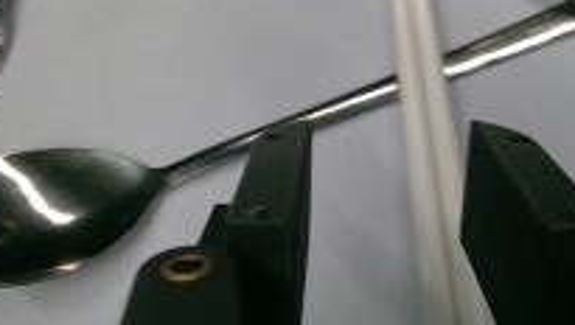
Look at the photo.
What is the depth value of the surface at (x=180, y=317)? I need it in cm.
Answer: Close to 6.3 centimeters.
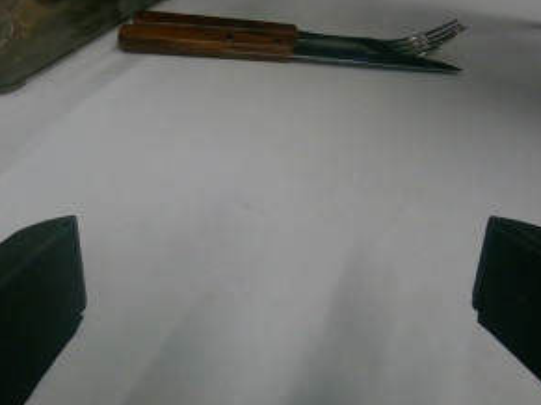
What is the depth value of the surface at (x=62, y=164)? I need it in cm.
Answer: Close to 16.4 centimeters.
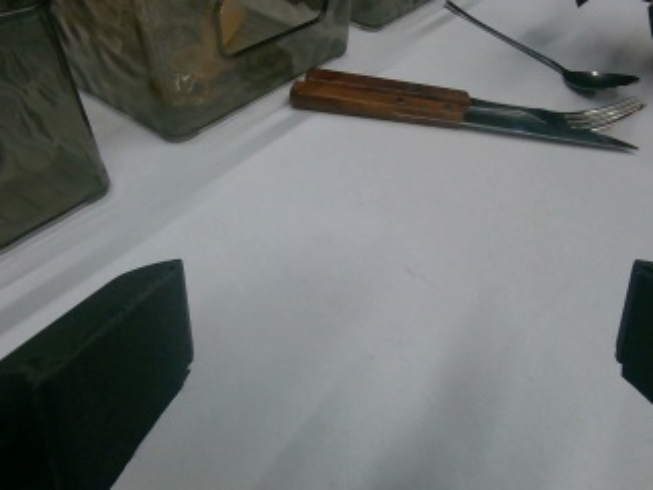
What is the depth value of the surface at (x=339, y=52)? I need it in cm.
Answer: Close to 29.7 centimeters.
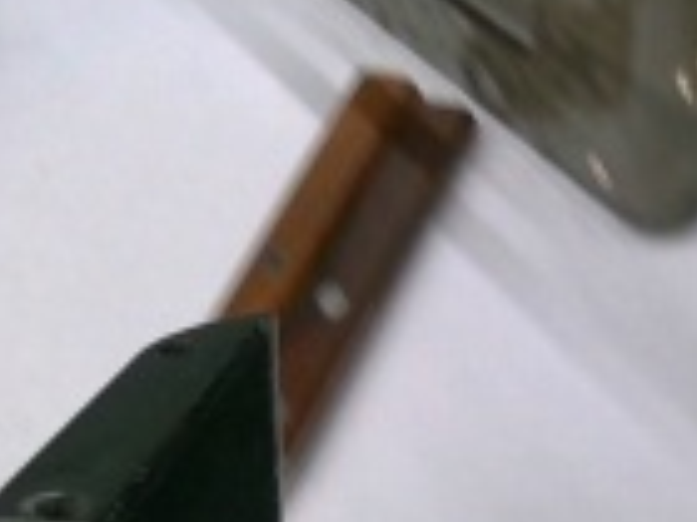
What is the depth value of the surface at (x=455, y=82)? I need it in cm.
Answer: Close to 26.9 centimeters.
